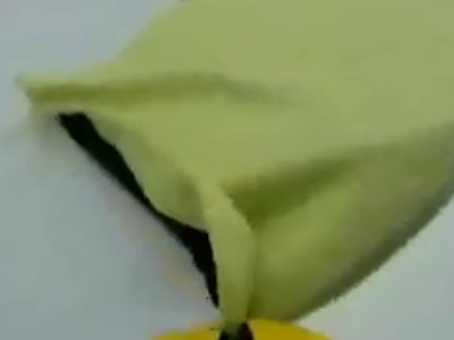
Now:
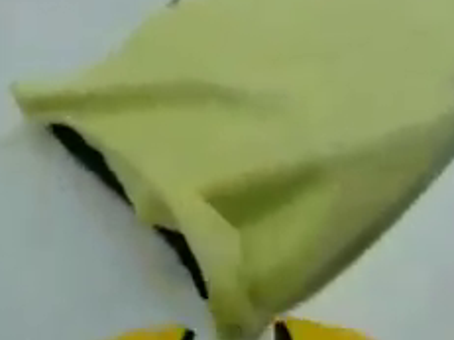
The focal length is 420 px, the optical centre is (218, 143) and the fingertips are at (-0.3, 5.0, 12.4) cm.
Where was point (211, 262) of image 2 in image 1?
[228, 260]
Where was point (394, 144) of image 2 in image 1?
[417, 142]
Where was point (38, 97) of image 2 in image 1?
[47, 87]
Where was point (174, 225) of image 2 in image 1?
[194, 221]
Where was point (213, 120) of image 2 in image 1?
[232, 114]
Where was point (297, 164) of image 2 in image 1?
[329, 160]
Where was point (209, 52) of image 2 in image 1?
[229, 44]
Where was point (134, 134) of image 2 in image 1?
[150, 127]
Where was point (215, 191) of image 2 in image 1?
[237, 186]
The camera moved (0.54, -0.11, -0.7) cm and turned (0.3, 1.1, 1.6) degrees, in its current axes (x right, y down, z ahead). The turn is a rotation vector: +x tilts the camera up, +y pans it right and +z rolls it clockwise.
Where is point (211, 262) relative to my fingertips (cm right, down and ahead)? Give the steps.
Same point in image 1: (228, 260)
Lens distortion: too large to triangulate
Depth by eye ≈ 13.5 cm
Right of the camera = (x - centre x) * depth / focal length = (211 - 218) * 13.5 / 420 = -0.2 cm
Down from the camera = (y - centre y) * depth / focal length = (262 - 143) * 13.5 / 420 = 3.8 cm
Offset = (right, down, depth) - fingertips = (-0.2, 3.8, 13.5) - (-0.3, 5.0, 12.4) = (0.1, -1.2, 1.1) cm
Between the fingers? maybe
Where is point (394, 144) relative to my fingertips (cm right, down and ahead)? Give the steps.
Same point in image 1: (417, 142)
Lens distortion: too large to triangulate
Depth by eye ≈ 15.8 cm
Right of the camera ≈ 7.0 cm
Down from the camera ≈ 0.1 cm
Offset = (right, down, depth) - fingertips = (7.0, 0.1, 15.8) - (-0.3, 5.0, 12.4) = (7.3, -4.9, 3.4) cm
Between the fingers? no
